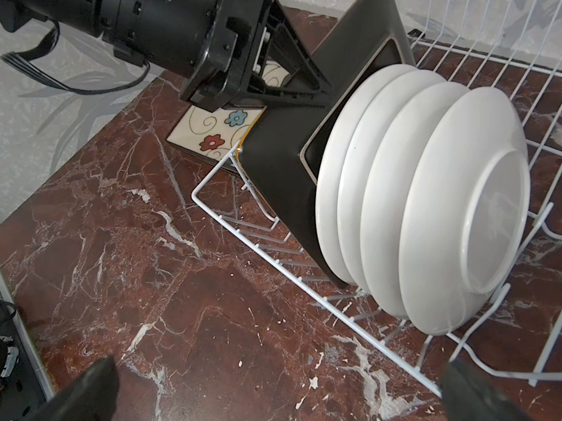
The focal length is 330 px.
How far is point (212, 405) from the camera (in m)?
0.352
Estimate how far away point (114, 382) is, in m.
0.092
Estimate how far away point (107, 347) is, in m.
0.420
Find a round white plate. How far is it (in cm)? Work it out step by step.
Pixel: (466, 210)
Edge pixels: (432, 334), (498, 89)
Size in pixels = √((498 − 432)² + (334 − 89)²) = 254 px
True size ≈ 19.1 cm
Depth = focal length × true size ÷ size in pixels = 330 × 19.1 ÷ 254 = 24.8 cm
